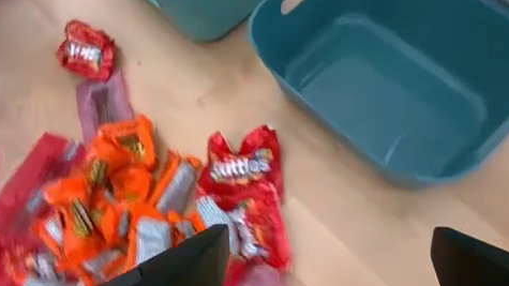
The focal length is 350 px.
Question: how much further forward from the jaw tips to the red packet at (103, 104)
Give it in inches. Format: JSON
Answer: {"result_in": 10.3}

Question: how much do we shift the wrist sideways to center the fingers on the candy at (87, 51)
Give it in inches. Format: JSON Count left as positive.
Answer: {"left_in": 9.2}

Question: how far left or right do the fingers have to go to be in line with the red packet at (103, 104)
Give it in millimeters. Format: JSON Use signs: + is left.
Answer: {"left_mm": 213}

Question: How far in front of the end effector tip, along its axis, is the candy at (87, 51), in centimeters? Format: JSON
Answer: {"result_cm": 28.6}

